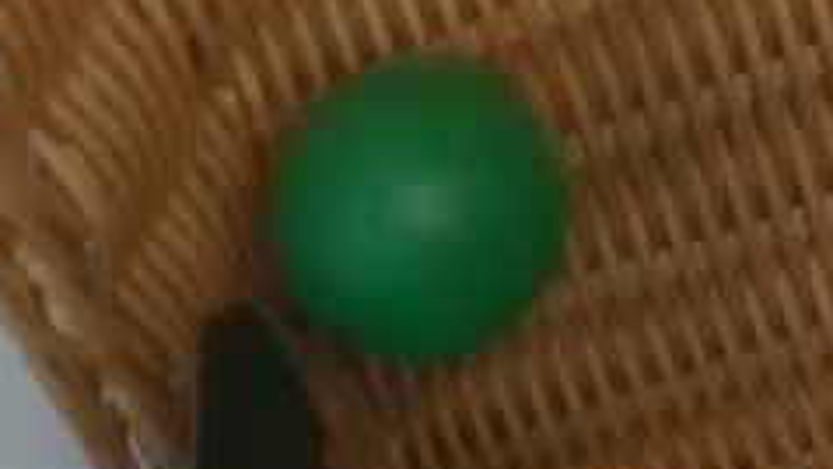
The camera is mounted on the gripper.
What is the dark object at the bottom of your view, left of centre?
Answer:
It looks like a finger of my gripper.
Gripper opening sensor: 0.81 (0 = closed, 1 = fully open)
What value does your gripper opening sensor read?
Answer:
It reads 0.81.
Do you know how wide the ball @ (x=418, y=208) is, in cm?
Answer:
about 4.5 centimetres
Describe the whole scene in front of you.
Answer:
A smooth green ball rests in a brown woven wicker basket. A dark, tapered finger, probably part of my gripper, reaches in from the bottom edge to the left of centre. A pale grey surface shows in the lower left corner, and the view is slightly blurry.
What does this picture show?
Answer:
It shows a green ball in a brown wicker basket, with a dark gripper finger near it.
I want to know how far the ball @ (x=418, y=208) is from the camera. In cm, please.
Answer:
about 30.9 centimetres
